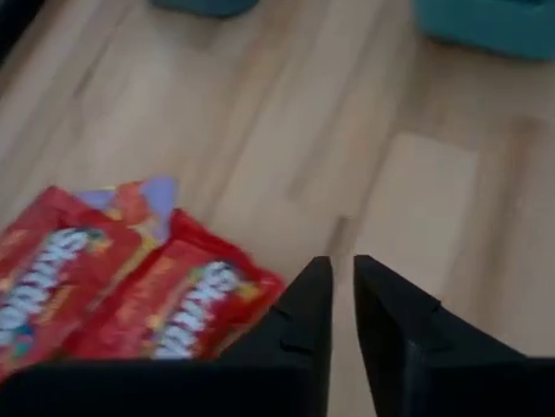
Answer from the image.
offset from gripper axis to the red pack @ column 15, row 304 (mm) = left 137; down 45
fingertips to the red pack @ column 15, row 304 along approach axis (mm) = 51
